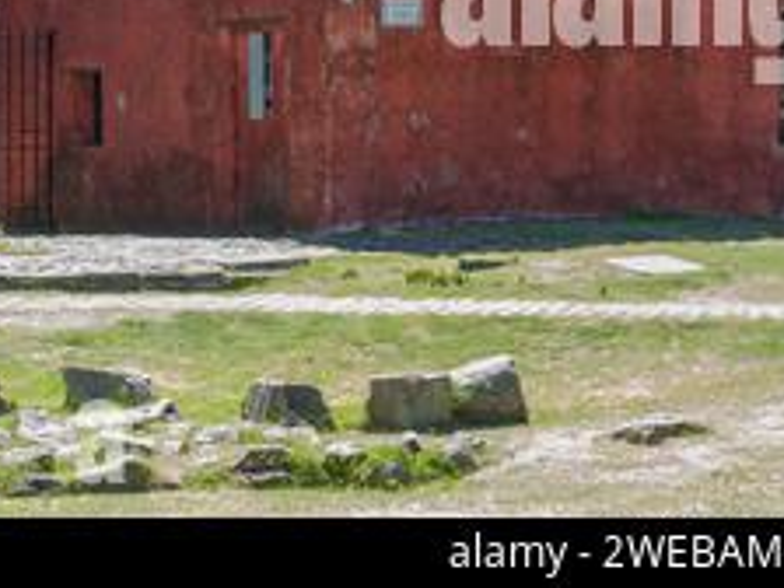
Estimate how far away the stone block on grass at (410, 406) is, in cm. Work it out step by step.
Endpoints: (365, 403), (455, 403)
Physical size ≈ 39.4 cm
Apparent size = 455 - 365 = 90 px
Focal length ≈ 1990 px
Distance = focal length · physical size / apparent size = 1990 · 39.4 / 90 = 871.2 cm
